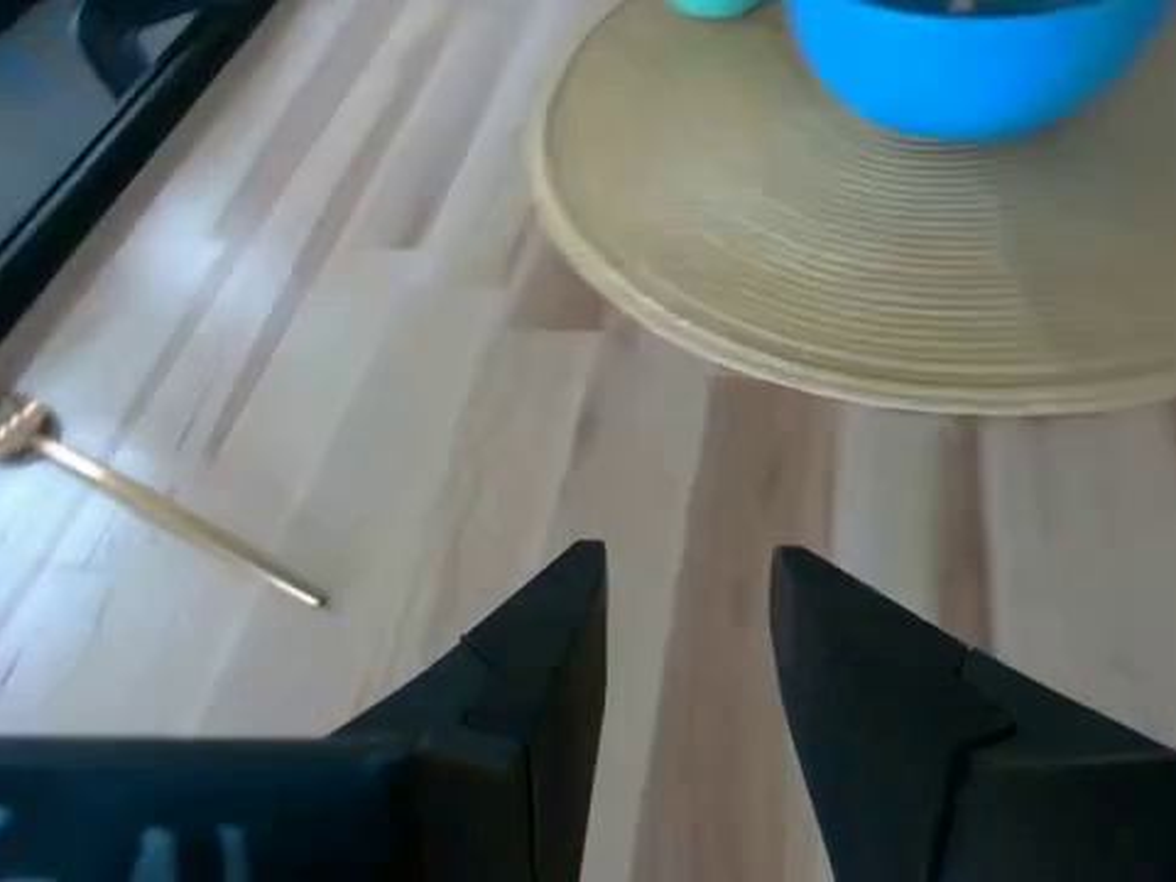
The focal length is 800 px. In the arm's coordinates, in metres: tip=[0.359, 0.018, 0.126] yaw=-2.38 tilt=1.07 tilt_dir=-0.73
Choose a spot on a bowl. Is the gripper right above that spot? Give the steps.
Bowl: pixel (971, 74)
Spot straight below the gripper: (740, 834)
Offset right in the picture ≈ 0.105 m
Offset up in the picture ≈ 0.227 m
Picture right, in the arm's axes = (cos(yaw), sin(yaw)) = (cos(-2.38), sin(-2.38)) = (-0.724, -0.690)
Picture up, in the arm's axes = (-sin(yaw), cos(yaw)) = (0.690, -0.724)
Move = offset right × picture right + offset up × picture up = 0.105 × (-0.724, -0.690) + 0.227 × (0.690, -0.724) = (0.081, -0.237) m
Goal = tip + move = (0.359, 0.018) + (0.081, -0.237) = (0.440, -0.219) m
Length of the move = √(0.081² + (-0.237)²) = 0.250 m
Lined up (within 0.02 m)? 0.250 ≥ 0.02, so no
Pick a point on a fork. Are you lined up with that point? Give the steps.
Fork: pixel (18, 437)
Spot straight below the gripper: (740, 834)
Offset right in the picture ≈ -0.275 m
Offset up in the picture ≈ 0.154 m
Picture right, in the arm's axes = (cos(yaw), sin(yaw)) = (cos(-2.38), sin(-2.38)) = (-0.724, -0.690)
Picture up, in the arm's axes = (-sin(yaw), cos(yaw)) = (0.690, -0.724)
Move = offset right × picture right + offset up × picture up = -0.275 × (-0.724, -0.690) + 0.154 × (0.690, -0.724) = (0.305, 0.078) m
Goal = tip + move = (0.359, 0.018) + (0.305, 0.078) = (0.664, 0.096) m
Length of the move = √(0.305² + 0.078²) = 0.315 m
Lined up (within 0.02 m)? 0.315 ≥ 0.02, so no
